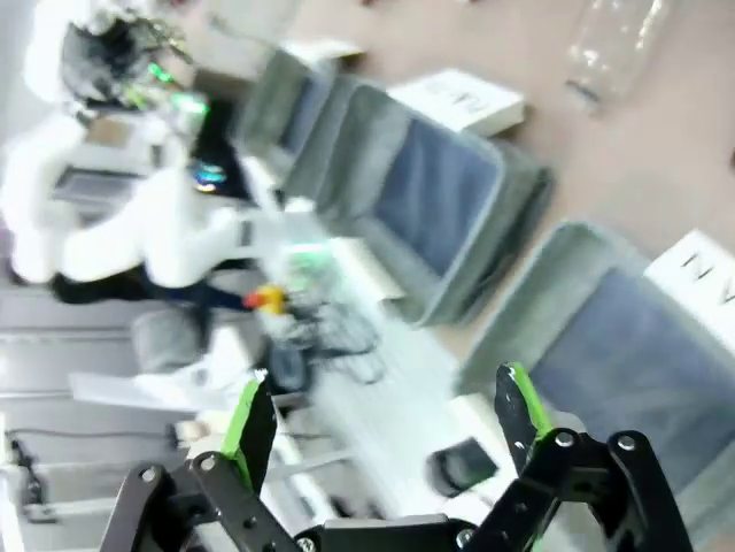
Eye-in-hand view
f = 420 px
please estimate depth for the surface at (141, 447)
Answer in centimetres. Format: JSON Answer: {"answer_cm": 257.7}
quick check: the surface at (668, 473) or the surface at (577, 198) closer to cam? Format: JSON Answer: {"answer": "surface at (668, 473)"}
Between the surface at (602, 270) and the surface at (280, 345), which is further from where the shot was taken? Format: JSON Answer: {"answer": "surface at (280, 345)"}
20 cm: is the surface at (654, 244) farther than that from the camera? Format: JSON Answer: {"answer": true}
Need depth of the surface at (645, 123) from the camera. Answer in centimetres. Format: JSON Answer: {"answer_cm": 33.6}
